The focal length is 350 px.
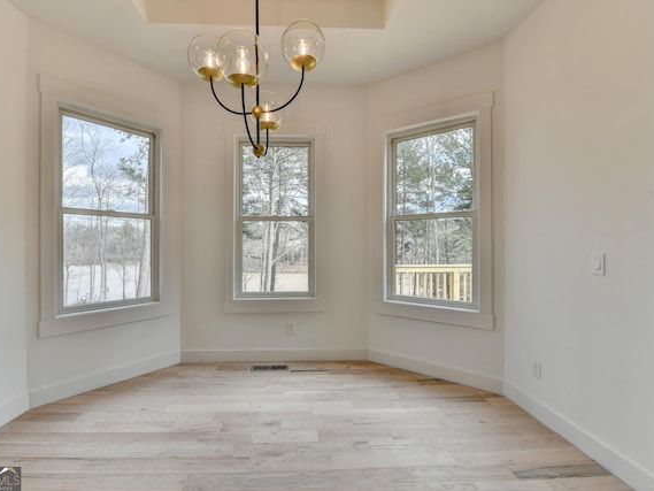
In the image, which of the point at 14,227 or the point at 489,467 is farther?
the point at 14,227

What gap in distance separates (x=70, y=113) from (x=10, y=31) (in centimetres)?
56

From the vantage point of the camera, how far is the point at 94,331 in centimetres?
272

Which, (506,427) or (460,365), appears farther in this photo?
(460,365)

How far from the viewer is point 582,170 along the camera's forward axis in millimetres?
2031

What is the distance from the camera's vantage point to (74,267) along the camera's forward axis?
8.75ft

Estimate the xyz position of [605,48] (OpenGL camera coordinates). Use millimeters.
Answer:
(1447, 1025, -1878)

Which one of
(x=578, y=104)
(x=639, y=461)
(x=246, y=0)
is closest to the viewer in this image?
(x=639, y=461)

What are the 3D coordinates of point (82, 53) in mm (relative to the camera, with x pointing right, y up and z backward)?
(-1878, 1470, -2628)

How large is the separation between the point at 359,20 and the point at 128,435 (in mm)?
3151

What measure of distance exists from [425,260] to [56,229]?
2942 mm

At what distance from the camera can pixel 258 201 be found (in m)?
3.39

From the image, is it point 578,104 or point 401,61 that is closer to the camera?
point 578,104

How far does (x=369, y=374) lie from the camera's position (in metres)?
3.08

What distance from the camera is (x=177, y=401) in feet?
8.24

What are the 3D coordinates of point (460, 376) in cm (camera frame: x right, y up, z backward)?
(109, -108, -292)

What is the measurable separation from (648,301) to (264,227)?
108 inches

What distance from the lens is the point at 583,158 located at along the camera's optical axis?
202cm

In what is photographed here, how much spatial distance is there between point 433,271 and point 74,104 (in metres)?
3.16

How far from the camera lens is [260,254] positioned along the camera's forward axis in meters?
3.40

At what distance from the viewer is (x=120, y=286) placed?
2.95m

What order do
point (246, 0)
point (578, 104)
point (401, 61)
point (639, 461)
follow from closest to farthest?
point (639, 461) → point (578, 104) → point (246, 0) → point (401, 61)

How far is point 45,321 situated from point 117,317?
0.50m
